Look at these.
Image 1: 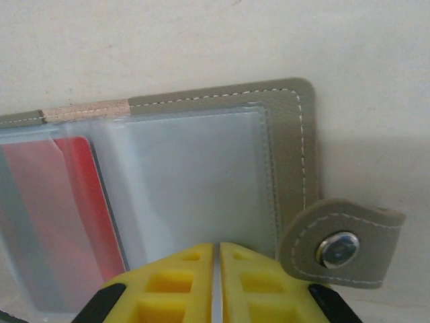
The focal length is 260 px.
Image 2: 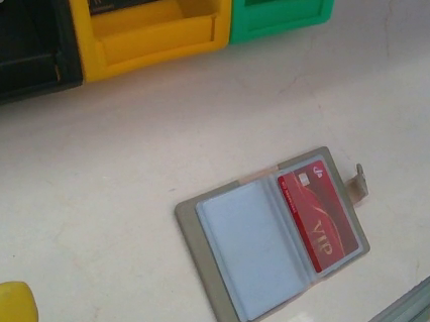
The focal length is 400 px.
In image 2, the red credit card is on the right.
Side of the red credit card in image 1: left.
